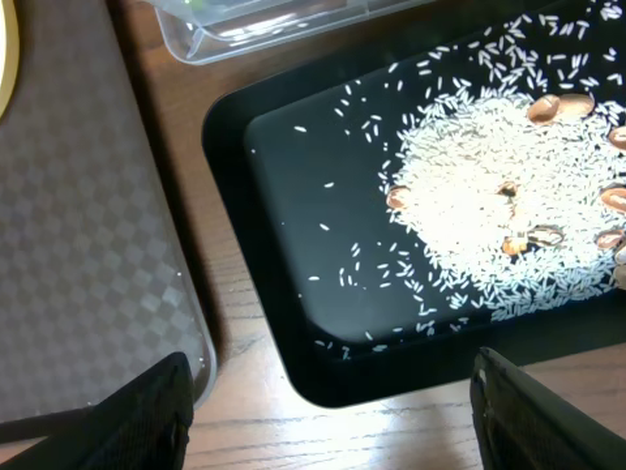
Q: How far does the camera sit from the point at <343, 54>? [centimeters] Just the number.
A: 22.8
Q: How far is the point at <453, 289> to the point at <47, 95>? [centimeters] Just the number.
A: 29.1
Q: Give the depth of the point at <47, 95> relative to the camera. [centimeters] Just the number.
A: 28.2
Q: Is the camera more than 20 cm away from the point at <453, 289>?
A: Yes
